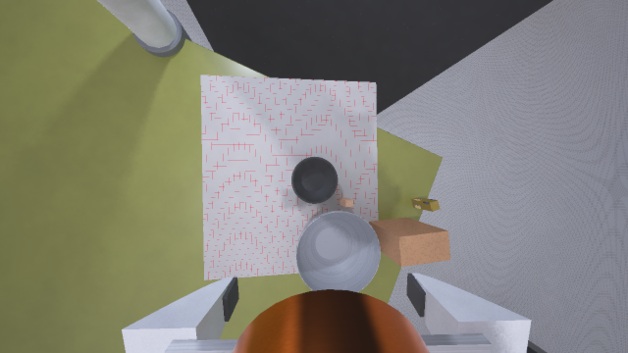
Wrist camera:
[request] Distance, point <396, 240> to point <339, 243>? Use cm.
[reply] roughly 15.0 centimetres
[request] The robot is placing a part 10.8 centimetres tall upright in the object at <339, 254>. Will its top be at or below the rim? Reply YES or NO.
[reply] NO
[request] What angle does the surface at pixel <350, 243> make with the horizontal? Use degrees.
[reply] roughly 35°
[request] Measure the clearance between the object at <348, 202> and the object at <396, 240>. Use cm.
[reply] roughly 6.8 centimetres
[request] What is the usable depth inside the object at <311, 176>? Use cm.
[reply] roughly 2.7 centimetres
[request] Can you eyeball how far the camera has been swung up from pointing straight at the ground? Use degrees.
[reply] roughly 8°
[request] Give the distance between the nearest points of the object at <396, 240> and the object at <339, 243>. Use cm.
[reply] roughly 1.0 centimetres
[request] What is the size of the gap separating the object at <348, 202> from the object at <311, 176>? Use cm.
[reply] roughly 2.2 centimetres
